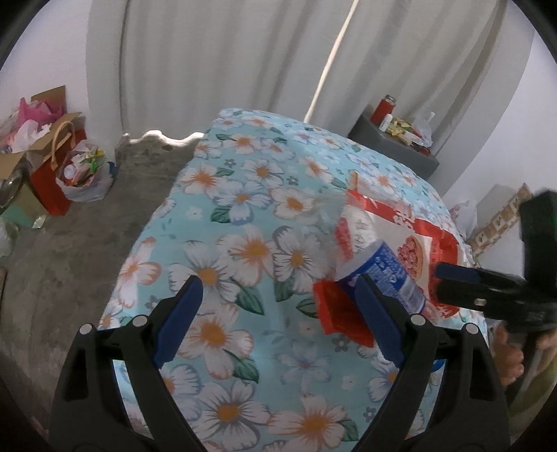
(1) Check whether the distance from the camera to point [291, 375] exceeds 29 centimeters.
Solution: no
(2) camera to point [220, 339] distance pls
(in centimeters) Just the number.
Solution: 15.1
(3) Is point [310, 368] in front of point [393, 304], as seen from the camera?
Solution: no
